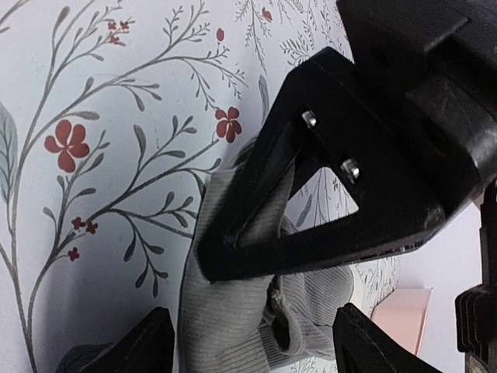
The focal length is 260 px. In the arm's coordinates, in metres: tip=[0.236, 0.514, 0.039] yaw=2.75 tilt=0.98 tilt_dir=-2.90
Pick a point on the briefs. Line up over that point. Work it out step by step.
Briefs: at (225, 311)
Spot straight below the gripper: (248, 318)
Gap right in the picture ≈ -0.007 m
Gap up in the picture ≈ 0.003 m
Picture right, in the arm's axes = (cos(yaw), sin(yaw)) = (cos(2.75), sin(2.75)) = (-0.924, 0.382)
Picture up, in the arm's axes = (-sin(yaw), cos(yaw)) = (-0.382, -0.924)
Move = gap right * picture right + gap up * picture up = -0.007 * (-0.924, 0.382) + 0.003 * (-0.382, -0.924) = (0.005, -0.005) m
New position = tip + move = (0.236, 0.514) + (0.005, -0.005) = (0.241, 0.509) m
Distance to move = sqrt(0.005^2 + (-0.005)^2) = 0.007 m
Lined up before the move (within 0.02 m)? 0.007 < 0.02, so yes
